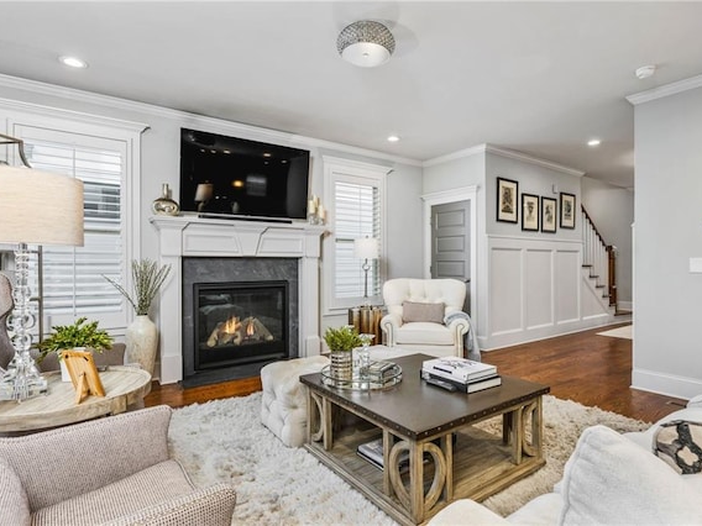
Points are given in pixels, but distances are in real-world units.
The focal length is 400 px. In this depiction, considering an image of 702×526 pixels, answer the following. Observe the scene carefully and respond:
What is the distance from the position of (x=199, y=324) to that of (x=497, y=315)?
11.5 ft

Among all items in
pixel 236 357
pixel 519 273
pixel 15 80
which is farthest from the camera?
pixel 519 273

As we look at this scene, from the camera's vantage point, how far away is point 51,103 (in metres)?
3.40

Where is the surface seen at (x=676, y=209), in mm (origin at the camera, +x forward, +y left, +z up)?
(3207, -2659, 438)

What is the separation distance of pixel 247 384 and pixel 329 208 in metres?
2.24

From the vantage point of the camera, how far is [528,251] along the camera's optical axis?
5475mm

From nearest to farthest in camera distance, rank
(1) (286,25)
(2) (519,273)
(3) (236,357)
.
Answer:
1. (1) (286,25)
2. (3) (236,357)
3. (2) (519,273)

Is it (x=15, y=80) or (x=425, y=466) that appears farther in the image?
(x=15, y=80)

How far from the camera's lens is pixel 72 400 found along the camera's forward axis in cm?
161

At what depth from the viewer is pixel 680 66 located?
2.88 m

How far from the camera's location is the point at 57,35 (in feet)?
8.58

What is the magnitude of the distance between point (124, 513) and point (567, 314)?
6.24 metres

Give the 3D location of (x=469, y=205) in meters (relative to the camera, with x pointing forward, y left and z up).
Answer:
(5.17, -1.53, 0.74)

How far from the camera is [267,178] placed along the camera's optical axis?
4352 millimetres

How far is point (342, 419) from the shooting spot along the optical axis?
250 cm

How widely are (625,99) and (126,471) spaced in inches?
172

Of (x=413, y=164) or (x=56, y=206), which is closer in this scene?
(x=56, y=206)

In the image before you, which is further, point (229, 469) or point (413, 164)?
point (413, 164)

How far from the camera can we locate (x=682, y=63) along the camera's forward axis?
285 cm

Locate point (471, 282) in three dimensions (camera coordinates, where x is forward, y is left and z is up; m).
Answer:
(5.11, -1.55, -0.25)

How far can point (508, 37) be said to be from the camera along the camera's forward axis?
8.35 feet

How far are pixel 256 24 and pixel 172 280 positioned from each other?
7.71ft

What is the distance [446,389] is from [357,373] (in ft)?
1.63
